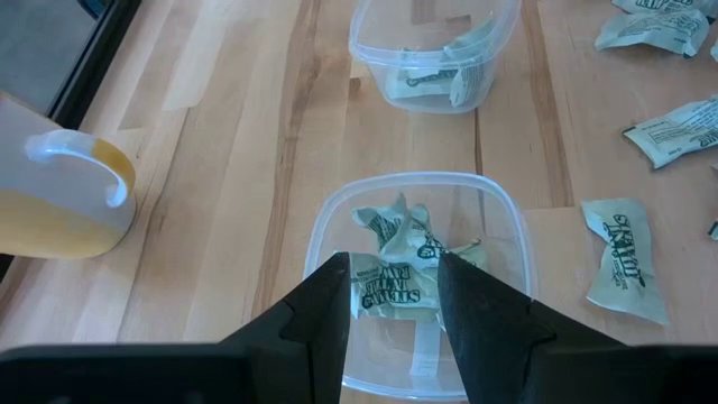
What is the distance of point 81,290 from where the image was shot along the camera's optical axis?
0.827 feet

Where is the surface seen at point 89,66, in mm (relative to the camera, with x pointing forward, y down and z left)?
(359, -139, 273)

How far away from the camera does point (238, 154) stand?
0.265m

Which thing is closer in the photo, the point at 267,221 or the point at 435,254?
the point at 435,254

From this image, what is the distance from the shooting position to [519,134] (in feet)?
0.679

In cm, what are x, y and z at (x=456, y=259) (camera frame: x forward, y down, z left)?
(10.1, 1.5, -2.6)

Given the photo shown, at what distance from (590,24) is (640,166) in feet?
0.341

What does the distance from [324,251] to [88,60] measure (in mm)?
369

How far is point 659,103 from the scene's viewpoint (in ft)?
0.626

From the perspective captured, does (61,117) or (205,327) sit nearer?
(205,327)

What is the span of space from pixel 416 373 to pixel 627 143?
0.159 m

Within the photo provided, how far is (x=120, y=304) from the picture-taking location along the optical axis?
23.7cm

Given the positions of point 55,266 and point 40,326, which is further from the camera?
point 55,266

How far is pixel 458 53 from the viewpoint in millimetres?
174

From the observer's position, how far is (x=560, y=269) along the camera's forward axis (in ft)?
0.561

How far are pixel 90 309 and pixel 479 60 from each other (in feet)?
0.939

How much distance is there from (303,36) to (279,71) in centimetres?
3.9

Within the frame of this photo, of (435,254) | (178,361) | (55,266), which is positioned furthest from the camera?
(55,266)

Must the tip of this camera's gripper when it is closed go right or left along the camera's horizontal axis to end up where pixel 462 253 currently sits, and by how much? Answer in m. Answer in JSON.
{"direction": "right", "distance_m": 0.040}

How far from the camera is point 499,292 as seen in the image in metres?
0.079

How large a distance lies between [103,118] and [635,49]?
1.370 ft

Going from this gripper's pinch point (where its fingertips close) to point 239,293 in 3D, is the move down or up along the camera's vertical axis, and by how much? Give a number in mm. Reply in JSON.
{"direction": "down", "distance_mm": 33}

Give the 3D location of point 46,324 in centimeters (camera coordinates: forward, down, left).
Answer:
(24.7, 8.2, 21.7)

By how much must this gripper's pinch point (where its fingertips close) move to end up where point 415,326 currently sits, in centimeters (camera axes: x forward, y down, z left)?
(6.9, 4.0, -1.6)

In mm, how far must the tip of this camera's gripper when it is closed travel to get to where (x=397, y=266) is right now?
52

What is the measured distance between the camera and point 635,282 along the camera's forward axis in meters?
0.152

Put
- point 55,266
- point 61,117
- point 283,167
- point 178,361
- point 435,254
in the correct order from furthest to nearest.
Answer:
1. point 61,117
2. point 55,266
3. point 283,167
4. point 435,254
5. point 178,361
